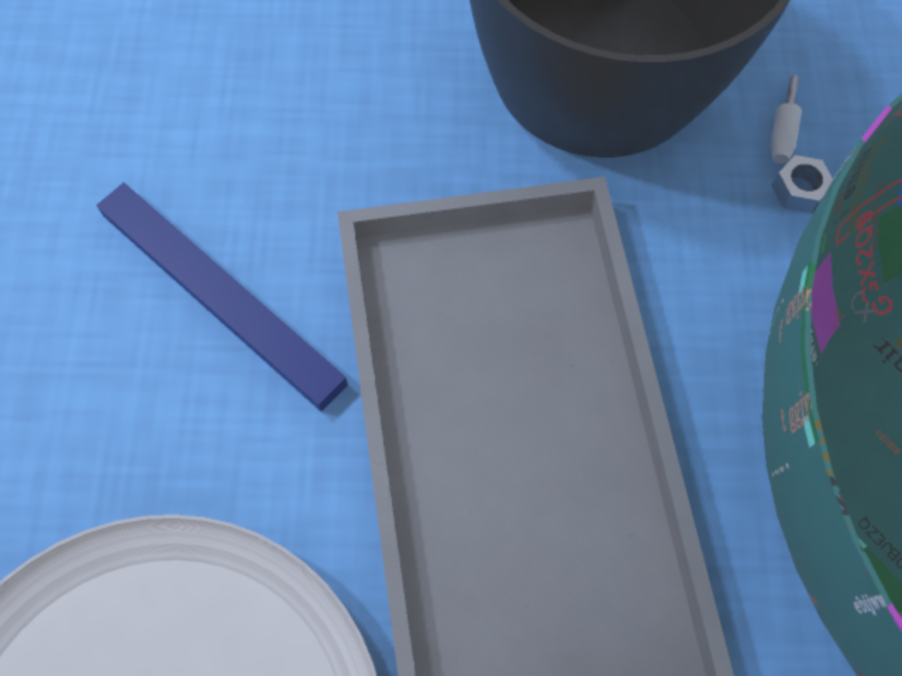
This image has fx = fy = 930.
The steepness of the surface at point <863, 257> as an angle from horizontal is 56°.
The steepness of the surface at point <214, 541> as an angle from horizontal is 39°.
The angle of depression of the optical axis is 68°.
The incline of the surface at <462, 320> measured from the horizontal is 0°.
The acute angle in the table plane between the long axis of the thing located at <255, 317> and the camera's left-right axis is 42°.
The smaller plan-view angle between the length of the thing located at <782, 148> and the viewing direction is 13°.
